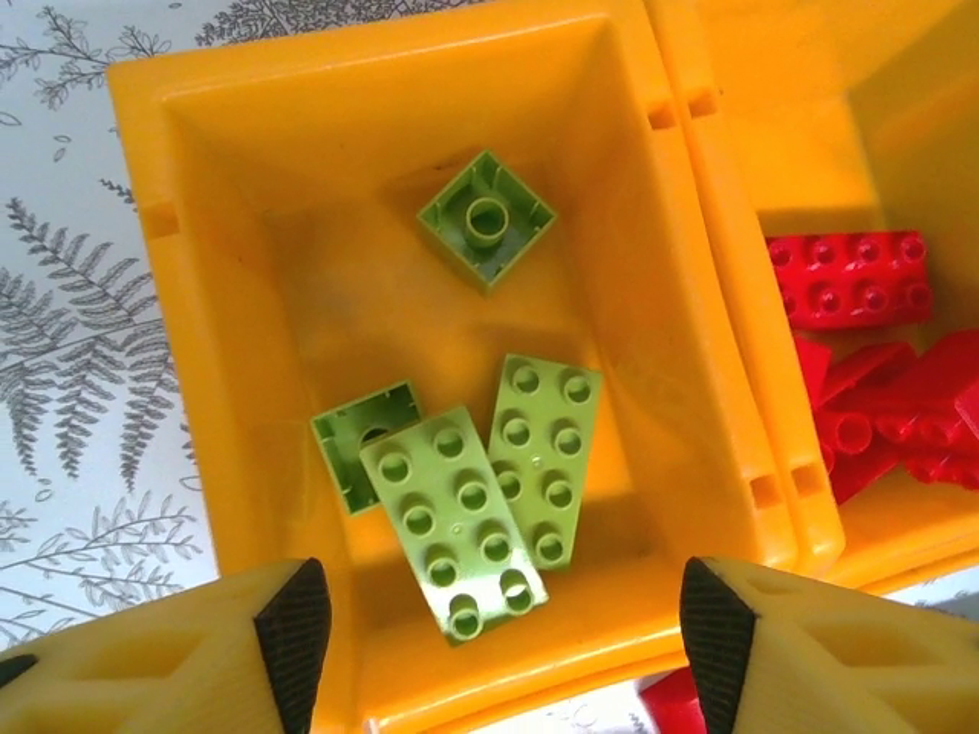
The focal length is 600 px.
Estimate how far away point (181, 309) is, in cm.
12.1
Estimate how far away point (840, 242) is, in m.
0.198
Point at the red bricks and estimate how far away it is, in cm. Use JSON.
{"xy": [851, 277], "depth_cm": 19.8}
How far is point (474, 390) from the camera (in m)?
0.201
